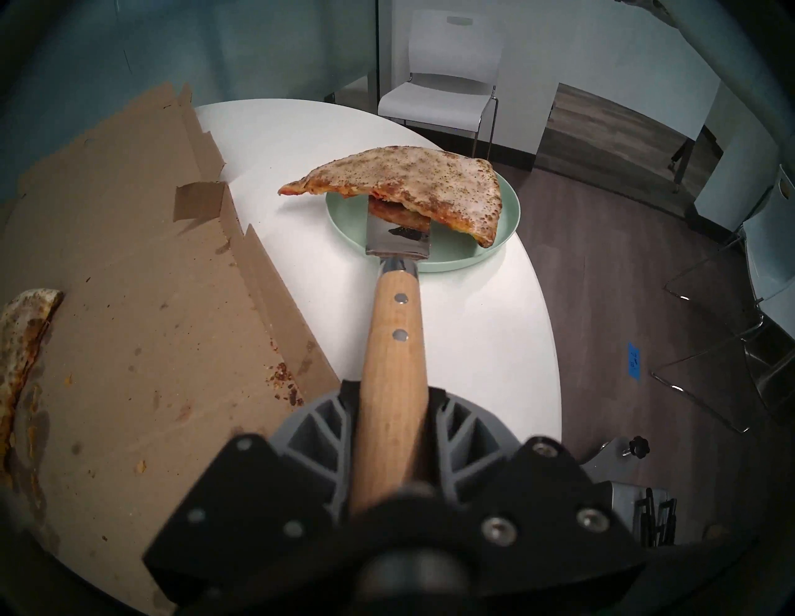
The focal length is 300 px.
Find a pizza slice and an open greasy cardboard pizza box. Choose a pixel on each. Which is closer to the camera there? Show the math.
Pizza slice: at (430, 181), depth: about 23.4 cm
Open greasy cardboard pizza box: at (128, 258), depth: about 25.9 cm
Comparison: 23.4 < 25.9
Closer to the camera: pizza slice
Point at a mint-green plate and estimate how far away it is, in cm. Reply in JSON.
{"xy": [472, 258], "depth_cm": 24.1}
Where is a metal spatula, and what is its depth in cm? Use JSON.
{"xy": [394, 366], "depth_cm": 11.9}
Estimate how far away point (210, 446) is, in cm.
16.7
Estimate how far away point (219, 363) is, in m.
0.200
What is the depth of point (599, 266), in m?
1.306
